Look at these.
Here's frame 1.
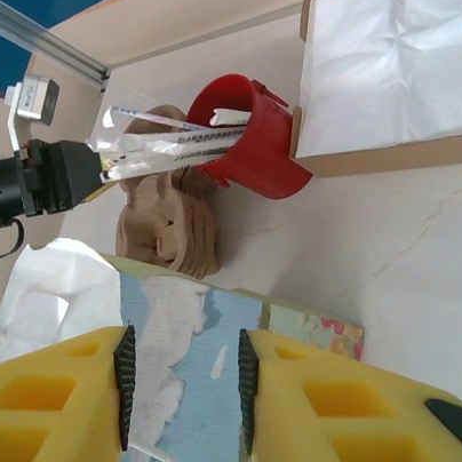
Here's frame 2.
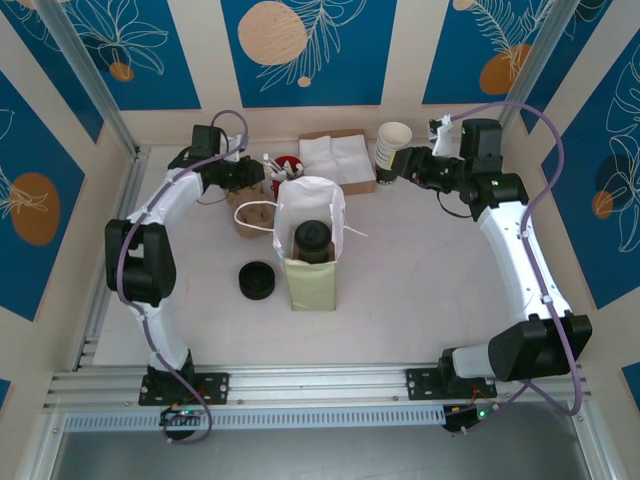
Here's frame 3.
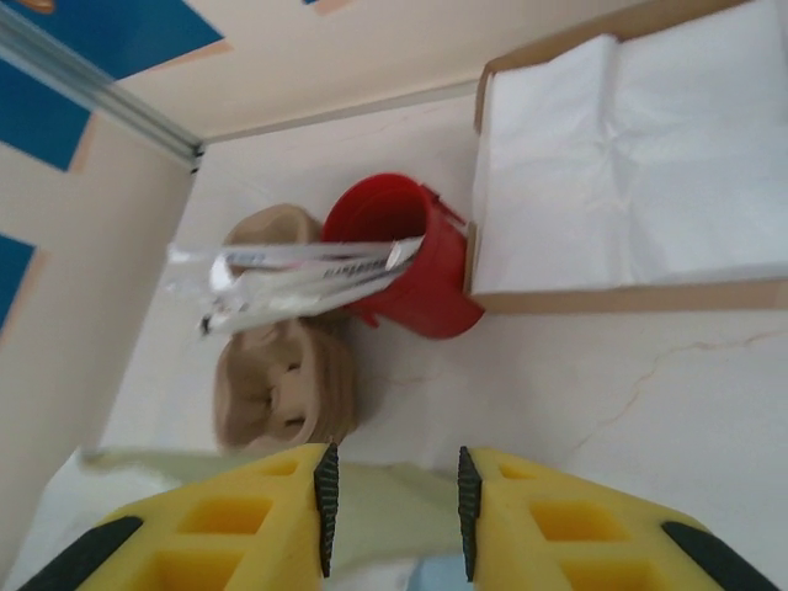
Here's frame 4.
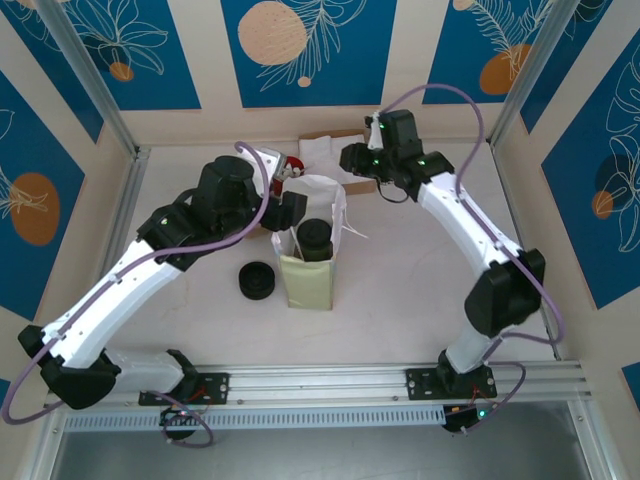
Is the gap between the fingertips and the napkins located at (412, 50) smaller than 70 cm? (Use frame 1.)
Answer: Yes
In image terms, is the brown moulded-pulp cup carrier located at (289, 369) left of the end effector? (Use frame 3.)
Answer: Yes
